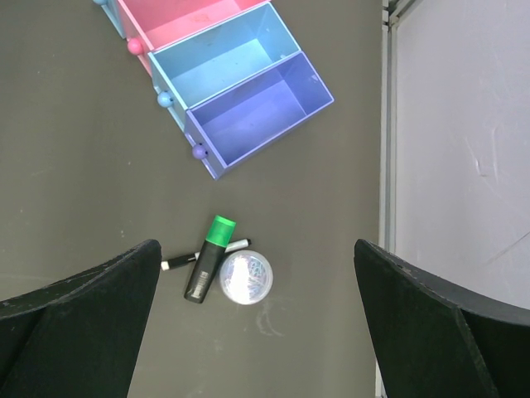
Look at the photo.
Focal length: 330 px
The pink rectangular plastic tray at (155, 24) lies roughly 39.8 cm from the fingertips.
